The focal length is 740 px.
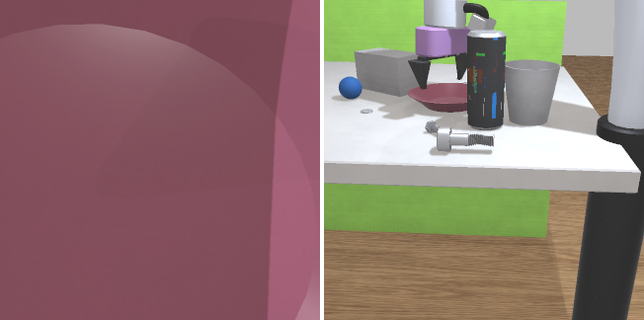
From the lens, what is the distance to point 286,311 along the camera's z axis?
0.450ft

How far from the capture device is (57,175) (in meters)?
0.128

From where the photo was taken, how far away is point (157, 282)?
135mm

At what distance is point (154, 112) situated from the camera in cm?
12.4

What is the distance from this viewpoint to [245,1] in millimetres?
112

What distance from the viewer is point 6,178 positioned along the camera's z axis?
128mm

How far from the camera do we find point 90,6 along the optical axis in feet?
0.382

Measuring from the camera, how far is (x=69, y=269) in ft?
0.439
